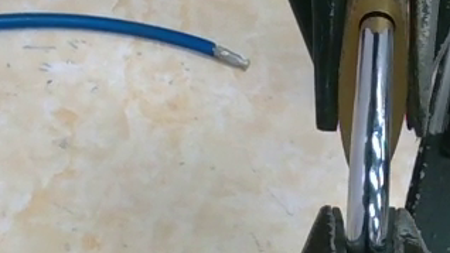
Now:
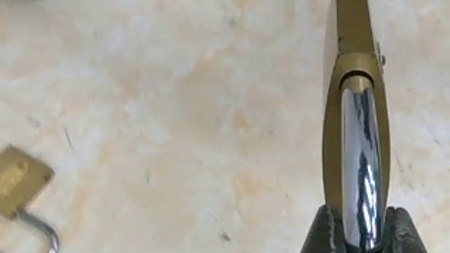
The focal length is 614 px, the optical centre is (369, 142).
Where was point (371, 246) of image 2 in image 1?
on the gripper
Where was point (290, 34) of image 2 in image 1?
[126, 142]
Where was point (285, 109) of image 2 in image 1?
[134, 218]
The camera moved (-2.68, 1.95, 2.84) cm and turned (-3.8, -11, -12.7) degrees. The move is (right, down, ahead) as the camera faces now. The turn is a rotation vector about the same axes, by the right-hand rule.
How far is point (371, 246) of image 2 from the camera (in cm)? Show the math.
In image 1: it moves with the camera, so can't triangulate
Depth by eye ~ 11.5 cm
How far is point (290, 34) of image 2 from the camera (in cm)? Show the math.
In image 1: (126, 142)
Lens distortion: small
With the camera's turn undone = (126, 142) rotated by (3.8, 11, 12.7) degrees = (262, 64)
Shift in y = 64 - 34 = 30 px
Pixels from centre = 64 - 142 = -78 px
Depth = (focal length * move down - pixels from centre * move ahead) / shift = (614 * 1.95 - (-78) * 2.84) / 30 = (1197.3 - (-221.52)) / 30 = 1418.82 / 30 = 47.3 cm
